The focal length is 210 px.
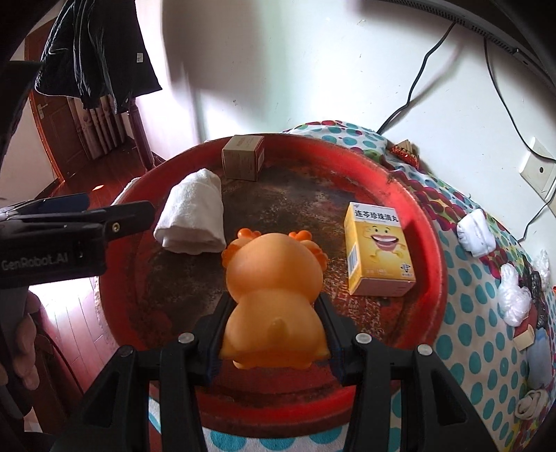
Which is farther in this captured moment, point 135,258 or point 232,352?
point 135,258

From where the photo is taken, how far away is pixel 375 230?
174 millimetres

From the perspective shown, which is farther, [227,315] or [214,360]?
[227,315]

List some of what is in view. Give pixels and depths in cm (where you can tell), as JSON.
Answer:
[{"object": "orange toy animal", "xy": [273, 299], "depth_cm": 9.1}, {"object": "brown carton", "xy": [243, 158], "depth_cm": 23.9}, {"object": "rolled white towel", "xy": [191, 216], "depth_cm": 16.0}, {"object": "wall socket", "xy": [537, 170]}, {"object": "yellow medicine box", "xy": [377, 249], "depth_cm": 16.1}, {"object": "round red tray", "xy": [431, 243], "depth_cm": 16.3}]

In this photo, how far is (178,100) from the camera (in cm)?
75.4

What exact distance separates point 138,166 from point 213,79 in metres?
1.258

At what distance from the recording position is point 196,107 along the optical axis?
70.5cm

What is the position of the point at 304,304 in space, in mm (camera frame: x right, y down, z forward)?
(14, 29, 93)

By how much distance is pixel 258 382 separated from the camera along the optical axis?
0.404 ft

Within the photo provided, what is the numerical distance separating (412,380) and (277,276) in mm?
76

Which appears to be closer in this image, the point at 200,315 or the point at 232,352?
the point at 232,352

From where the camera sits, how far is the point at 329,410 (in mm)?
86

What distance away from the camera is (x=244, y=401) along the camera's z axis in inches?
4.46

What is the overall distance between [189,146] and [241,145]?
0.874 metres

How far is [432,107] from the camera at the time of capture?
0.245 meters

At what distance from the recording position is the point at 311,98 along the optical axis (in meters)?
0.406

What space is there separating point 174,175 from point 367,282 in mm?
249

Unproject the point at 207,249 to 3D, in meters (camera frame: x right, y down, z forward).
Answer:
(-0.059, 0.008, 0.185)
